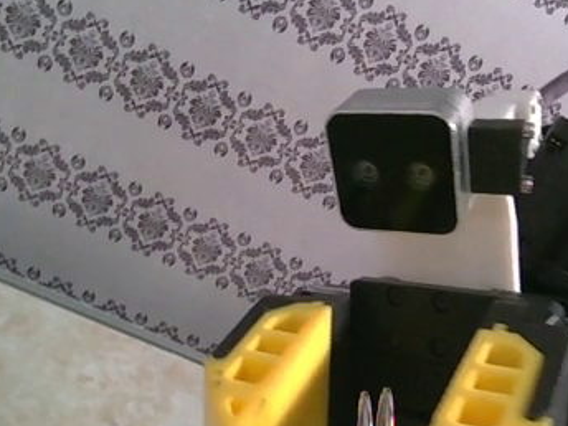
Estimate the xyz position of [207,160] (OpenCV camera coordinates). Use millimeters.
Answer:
(-74, -51, 660)

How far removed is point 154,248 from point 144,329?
0.097m

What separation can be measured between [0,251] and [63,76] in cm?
19.9

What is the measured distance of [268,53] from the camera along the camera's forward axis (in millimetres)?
620

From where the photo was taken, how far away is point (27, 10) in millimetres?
623

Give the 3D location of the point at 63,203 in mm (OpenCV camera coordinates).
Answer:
(-219, -8, 685)

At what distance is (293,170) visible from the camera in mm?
657

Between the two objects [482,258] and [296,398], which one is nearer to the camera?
[296,398]

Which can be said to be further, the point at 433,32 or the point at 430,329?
the point at 433,32

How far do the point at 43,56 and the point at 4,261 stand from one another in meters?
0.219

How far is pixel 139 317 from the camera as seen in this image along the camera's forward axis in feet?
2.373

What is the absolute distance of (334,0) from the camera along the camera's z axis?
1.969 feet

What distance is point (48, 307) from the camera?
613mm

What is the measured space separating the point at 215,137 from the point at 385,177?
465mm

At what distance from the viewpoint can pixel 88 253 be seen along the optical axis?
0.701m

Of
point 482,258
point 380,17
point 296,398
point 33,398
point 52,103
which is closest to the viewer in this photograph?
point 296,398

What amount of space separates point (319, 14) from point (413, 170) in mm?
443

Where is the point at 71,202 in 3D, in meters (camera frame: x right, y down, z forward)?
(-0.211, -0.010, 0.684)

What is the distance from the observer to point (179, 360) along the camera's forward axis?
62.7cm

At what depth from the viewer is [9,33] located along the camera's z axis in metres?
0.631

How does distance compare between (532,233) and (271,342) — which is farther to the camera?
(532,233)

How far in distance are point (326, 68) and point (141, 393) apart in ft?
1.104

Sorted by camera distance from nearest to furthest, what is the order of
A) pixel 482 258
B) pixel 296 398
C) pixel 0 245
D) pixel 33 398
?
pixel 296 398, pixel 482 258, pixel 33 398, pixel 0 245
